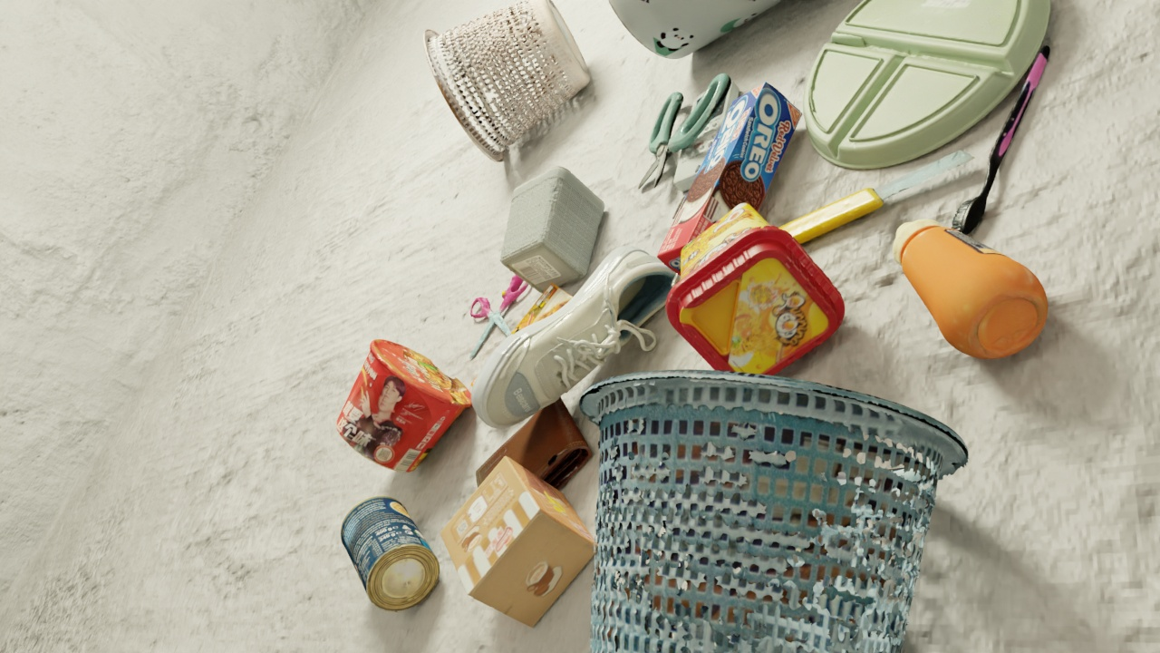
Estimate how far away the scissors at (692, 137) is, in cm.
96.9
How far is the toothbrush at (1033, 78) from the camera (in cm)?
64.9
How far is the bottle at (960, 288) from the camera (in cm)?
58.2
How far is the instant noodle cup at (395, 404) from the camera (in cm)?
96.8
